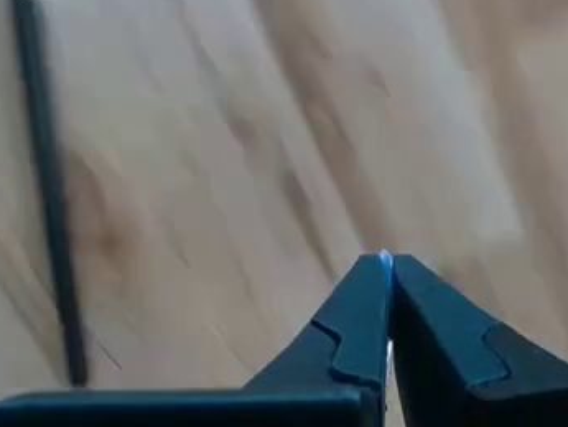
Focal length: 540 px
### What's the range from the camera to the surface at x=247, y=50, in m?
0.138 metres

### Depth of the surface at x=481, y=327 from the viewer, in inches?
2.9 inches

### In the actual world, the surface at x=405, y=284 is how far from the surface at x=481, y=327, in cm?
1.7 centimetres

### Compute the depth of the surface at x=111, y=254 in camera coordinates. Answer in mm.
152 millimetres

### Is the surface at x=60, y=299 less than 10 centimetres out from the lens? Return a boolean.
false

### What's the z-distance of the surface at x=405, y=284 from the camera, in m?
0.088 metres

